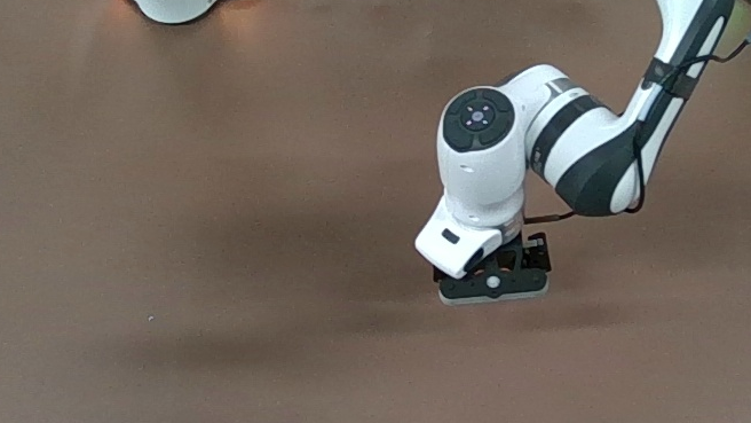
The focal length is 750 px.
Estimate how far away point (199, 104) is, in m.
1.236
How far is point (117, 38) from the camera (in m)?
1.284
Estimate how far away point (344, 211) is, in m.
1.167
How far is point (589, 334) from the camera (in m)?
1.086
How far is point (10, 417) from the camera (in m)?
1.062
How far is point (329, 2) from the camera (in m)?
1.303
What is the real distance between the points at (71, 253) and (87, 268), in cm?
3.6
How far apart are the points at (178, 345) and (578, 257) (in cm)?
60.2
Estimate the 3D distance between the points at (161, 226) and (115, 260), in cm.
8.4
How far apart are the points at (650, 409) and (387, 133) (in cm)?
58.5
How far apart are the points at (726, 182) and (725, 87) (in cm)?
17.2
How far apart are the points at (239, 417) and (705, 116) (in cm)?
84.5
